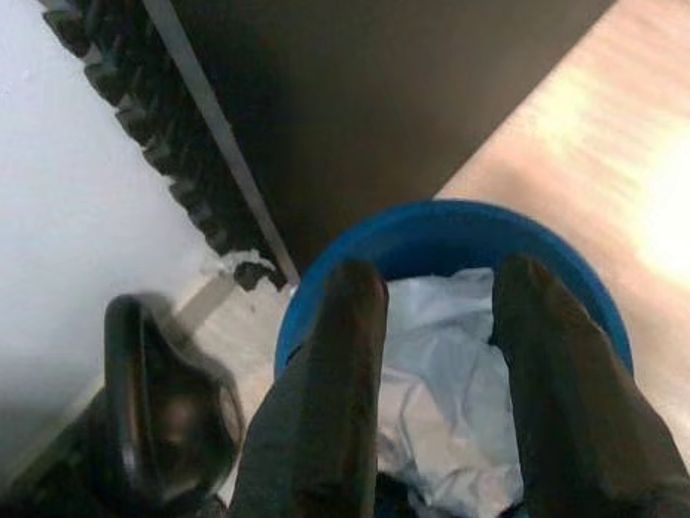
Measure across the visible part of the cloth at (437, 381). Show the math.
Real size: about 22.8 cm
Edges: (424, 277), (455, 514)
Apparent size = sqrt((455 - 424)^2 + (514 - 277)^2) = 239 px
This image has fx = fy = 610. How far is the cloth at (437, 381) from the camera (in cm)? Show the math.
Depth = focal length * real size / apparent size = 610 * 22.8 / 239 = 58.2 cm
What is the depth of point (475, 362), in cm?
64.8
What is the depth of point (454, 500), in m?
0.56
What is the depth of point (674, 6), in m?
1.03
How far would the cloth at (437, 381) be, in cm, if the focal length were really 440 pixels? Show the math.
Depth = focal length * real size / apparent size = 440 * 22.8 / 239 = 42.0 cm
